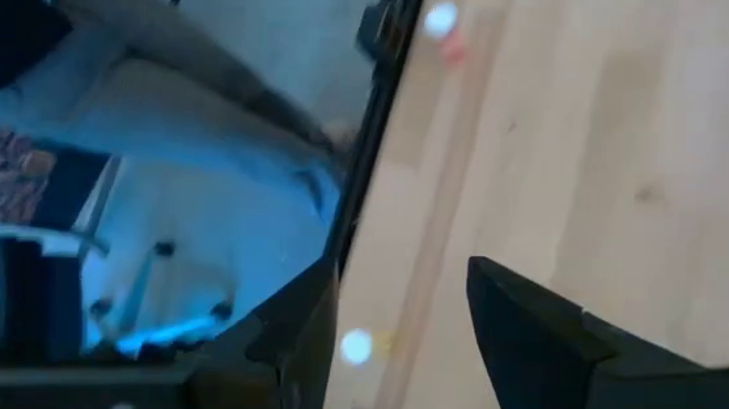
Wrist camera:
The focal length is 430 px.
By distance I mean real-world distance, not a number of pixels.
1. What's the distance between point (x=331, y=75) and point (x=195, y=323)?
Roughly 1.02 metres in a straight line.
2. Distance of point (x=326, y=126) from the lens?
Maybe 1.48 metres.
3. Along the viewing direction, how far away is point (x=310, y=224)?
Depth: 1.45 metres.
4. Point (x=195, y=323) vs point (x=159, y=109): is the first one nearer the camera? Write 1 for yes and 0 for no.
0
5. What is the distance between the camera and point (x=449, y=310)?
I'd estimate 0.38 metres.
